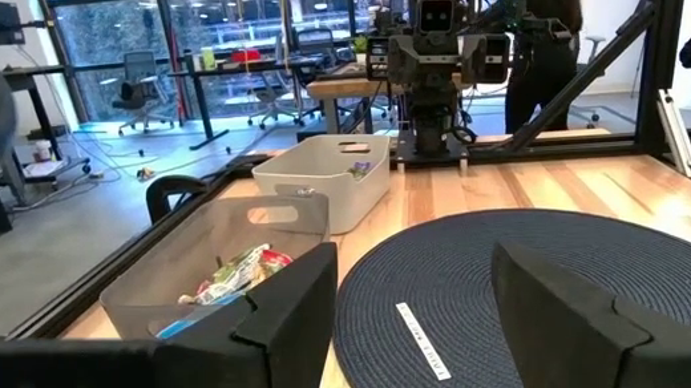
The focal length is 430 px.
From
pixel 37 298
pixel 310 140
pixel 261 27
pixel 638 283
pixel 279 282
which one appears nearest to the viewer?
pixel 279 282

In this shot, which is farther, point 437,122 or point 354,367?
point 437,122

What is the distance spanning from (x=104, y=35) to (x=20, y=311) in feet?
12.19

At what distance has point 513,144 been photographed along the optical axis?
73.7cm

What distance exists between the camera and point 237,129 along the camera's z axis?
4793mm

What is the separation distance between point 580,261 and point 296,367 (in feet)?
1.41

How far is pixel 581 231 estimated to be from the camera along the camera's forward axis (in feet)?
1.56

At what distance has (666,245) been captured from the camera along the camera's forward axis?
42.7 centimetres

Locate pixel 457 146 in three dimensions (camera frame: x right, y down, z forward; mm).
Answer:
(202, -84, 758)

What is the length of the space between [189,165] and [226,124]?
1095 mm

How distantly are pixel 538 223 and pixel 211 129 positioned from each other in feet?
15.34

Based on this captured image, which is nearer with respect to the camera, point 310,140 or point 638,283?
point 638,283

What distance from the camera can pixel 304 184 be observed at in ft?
1.75

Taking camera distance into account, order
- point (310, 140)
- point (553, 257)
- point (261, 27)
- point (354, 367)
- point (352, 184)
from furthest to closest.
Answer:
point (261, 27)
point (310, 140)
point (352, 184)
point (553, 257)
point (354, 367)

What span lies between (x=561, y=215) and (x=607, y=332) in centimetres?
51.8

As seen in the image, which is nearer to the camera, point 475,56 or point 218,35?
point 475,56

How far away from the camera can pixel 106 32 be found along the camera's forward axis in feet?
15.83

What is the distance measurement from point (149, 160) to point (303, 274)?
14.702 feet

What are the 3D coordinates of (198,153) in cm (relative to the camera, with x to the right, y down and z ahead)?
(-137.5, -38.2, 415.9)

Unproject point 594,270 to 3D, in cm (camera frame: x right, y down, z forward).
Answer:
(24.5, 7.5, 40.5)

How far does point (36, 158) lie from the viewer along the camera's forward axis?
4.08m

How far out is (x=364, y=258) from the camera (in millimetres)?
484

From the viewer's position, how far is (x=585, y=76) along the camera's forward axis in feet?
2.21
